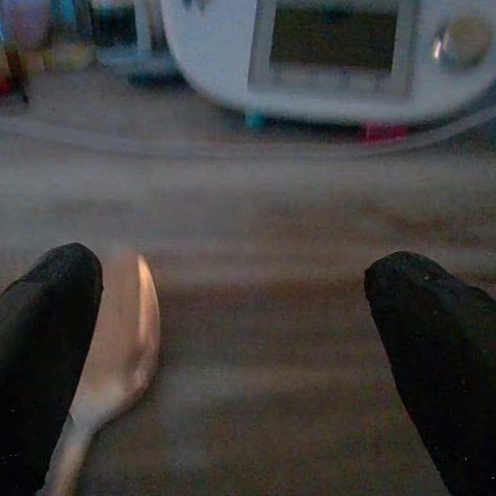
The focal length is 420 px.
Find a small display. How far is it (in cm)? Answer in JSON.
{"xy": [348, 38], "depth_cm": 28.8}
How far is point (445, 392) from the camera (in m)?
0.070
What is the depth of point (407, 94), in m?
0.283
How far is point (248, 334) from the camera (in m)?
0.167
